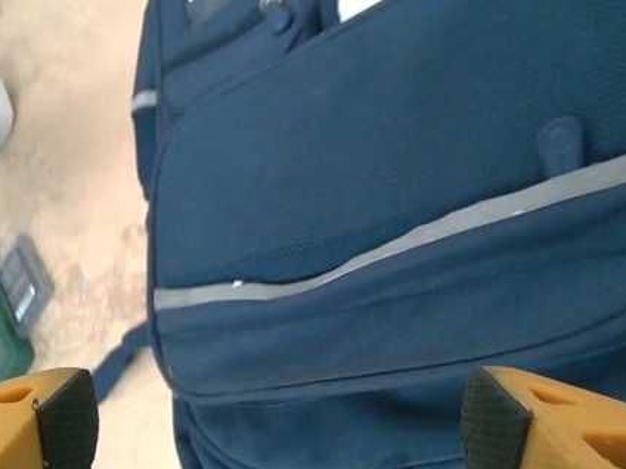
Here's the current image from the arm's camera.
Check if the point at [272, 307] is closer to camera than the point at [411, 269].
nope
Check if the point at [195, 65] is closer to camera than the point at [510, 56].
nope
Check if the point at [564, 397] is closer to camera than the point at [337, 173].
yep
